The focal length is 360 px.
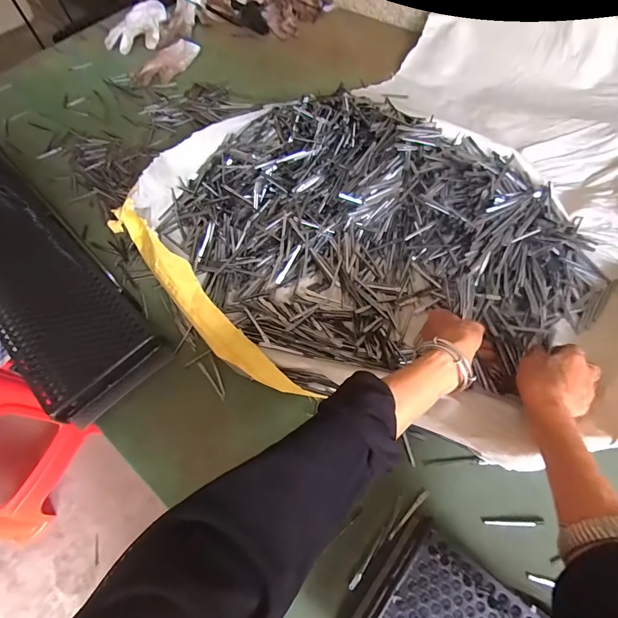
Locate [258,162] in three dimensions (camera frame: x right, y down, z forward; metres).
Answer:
(-0.086, -0.249, 0.608)

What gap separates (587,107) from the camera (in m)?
0.676

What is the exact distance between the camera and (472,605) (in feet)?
1.029

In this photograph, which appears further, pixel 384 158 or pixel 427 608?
pixel 384 158

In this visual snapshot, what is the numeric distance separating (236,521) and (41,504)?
0.996m

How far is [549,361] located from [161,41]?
1109mm

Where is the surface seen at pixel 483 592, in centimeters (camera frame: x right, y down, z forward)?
(15.4, 25.0, 31.8)

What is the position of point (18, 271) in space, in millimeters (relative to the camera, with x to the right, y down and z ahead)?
(-533, -69, 654)

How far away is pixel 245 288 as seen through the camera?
0.551 m

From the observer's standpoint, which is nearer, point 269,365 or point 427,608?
point 427,608

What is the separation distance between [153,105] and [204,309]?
0.582m

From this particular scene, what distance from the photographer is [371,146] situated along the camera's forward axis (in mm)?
586

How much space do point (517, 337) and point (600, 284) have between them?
0.552ft

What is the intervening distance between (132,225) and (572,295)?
2.214 ft

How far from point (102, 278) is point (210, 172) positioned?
260mm

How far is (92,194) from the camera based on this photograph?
2.165 feet

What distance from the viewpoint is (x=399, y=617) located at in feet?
1.026

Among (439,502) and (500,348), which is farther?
(500,348)

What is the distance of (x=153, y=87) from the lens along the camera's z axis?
81.7cm

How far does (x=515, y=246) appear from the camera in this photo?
530mm

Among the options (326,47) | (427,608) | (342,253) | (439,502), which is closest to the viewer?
(427,608)

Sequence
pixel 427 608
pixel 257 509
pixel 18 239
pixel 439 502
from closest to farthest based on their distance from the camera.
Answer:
pixel 257 509 → pixel 427 608 → pixel 439 502 → pixel 18 239

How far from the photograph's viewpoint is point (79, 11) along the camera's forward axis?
1366mm
